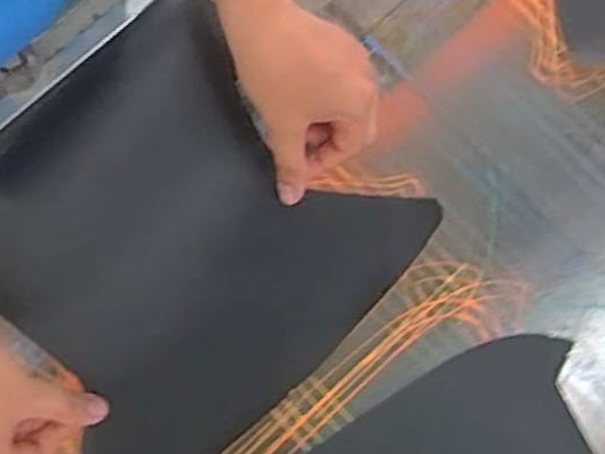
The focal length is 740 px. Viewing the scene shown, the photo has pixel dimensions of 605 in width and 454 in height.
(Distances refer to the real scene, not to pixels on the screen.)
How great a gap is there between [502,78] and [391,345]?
0.211 meters

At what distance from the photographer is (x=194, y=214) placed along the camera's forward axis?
510 mm

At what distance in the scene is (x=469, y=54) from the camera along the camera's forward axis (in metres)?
0.554

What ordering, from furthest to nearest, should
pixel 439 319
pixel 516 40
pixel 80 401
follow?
pixel 516 40
pixel 439 319
pixel 80 401

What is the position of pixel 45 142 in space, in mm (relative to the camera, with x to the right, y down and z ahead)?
(-175, -58, 493)

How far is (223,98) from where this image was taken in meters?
0.512

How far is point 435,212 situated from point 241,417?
191 millimetres

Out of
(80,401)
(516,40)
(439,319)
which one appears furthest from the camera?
(516,40)

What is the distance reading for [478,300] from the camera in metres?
0.508

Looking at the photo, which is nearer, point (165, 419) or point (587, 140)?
point (165, 419)

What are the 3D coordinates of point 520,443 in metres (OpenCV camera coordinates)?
(0.139, 0.139, 0.491)

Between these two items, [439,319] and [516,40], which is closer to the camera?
[439,319]

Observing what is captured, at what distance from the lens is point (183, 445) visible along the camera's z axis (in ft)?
1.572

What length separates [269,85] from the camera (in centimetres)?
45.7

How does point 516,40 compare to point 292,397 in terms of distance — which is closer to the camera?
point 292,397

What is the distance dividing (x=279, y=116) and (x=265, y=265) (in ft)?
0.345

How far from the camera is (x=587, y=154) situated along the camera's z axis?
53.8 cm

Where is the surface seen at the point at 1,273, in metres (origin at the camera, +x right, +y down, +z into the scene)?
(-0.199, 0.031, 0.476)

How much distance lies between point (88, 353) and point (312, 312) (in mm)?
153

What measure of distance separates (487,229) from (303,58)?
0.177 m

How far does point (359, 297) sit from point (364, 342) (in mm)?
30

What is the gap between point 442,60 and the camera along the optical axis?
553 millimetres

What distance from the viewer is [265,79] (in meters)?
0.455
